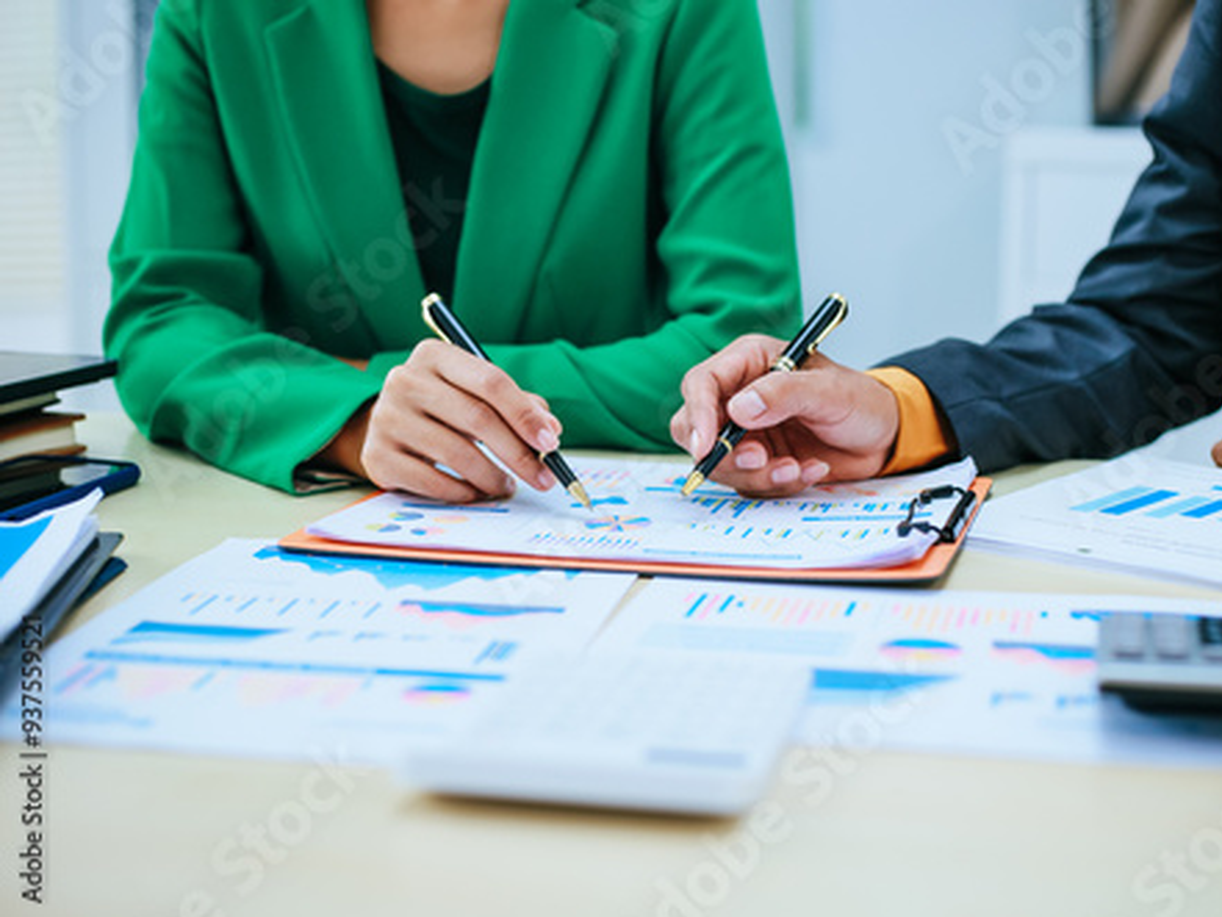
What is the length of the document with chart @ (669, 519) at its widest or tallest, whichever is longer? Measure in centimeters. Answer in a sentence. The object referred to as the document with chart @ (669, 519) is roughly 30 cm long.
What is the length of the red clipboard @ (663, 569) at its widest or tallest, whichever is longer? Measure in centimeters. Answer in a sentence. The object referred to as the red clipboard @ (663, 569) is roughly 29 cm long.
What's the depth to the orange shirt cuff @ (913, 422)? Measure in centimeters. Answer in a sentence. From the lens, the orange shirt cuff @ (913, 422) is about 103 cm away.
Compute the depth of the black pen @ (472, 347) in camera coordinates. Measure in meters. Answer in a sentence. In camera coordinates, the black pen @ (472, 347) has a depth of 1.00 m.
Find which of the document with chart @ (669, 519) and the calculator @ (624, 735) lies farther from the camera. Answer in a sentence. Between the calculator @ (624, 735) and the document with chart @ (669, 519), the one that lies farther from the camera is the document with chart.
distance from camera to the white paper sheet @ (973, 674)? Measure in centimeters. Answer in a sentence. Measured from the camera, the white paper sheet @ (973, 674) is 72 cm away.
